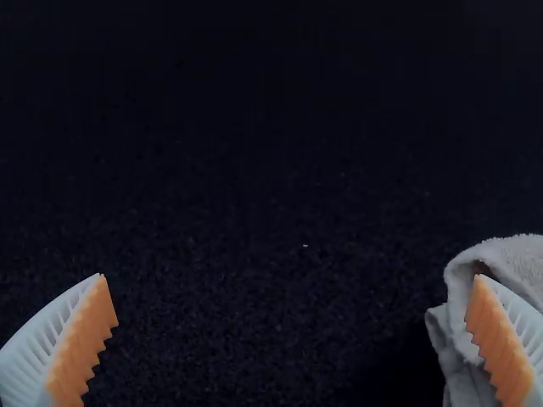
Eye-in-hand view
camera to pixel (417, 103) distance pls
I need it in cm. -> The depth is 33.2 centimeters.
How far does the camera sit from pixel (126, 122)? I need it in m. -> Pixel (126, 122) sits about 0.270 meters away.
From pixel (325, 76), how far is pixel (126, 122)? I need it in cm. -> About 14.7 centimeters, straight-line.
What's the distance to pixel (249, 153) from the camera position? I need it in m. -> About 0.270 meters.
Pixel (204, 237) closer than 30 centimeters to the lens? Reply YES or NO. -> YES
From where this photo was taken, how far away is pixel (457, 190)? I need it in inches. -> Looks like 11.1 inches.
